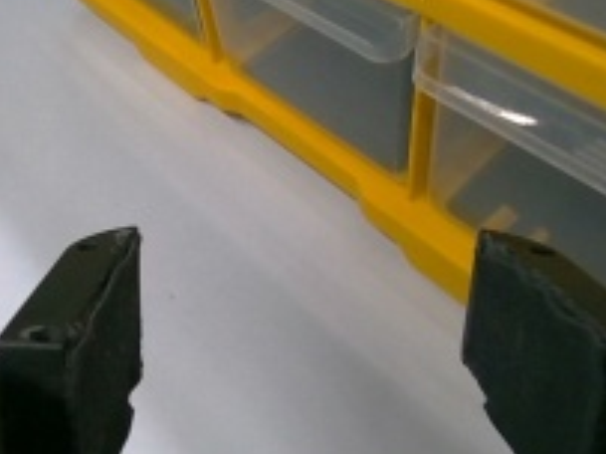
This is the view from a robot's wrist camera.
Prompt: Can you tell how far the point at 464,120 is from the camera?
Response: Roughly 0.208 m

Prompt: If you stretched a string from the point at 246,97 straight to the point at 347,13, how long would it be?
Response: Roughly 0.101 m

Prompt: Which one is more in the foreground, the point at 207,452 or the point at 168,210?
Response: The point at 207,452

